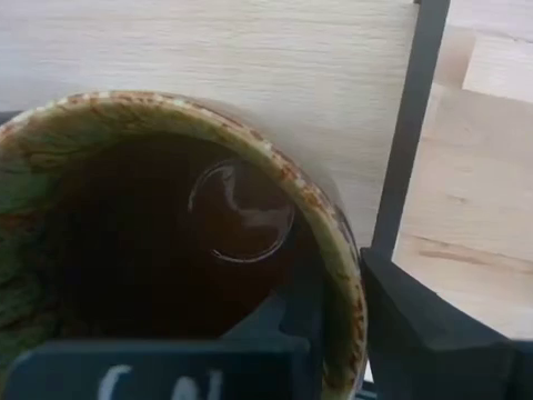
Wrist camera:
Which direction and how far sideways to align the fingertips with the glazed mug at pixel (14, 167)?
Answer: Left: 8.0 cm
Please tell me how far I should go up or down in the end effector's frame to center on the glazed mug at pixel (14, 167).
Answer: Up: 3.4 cm
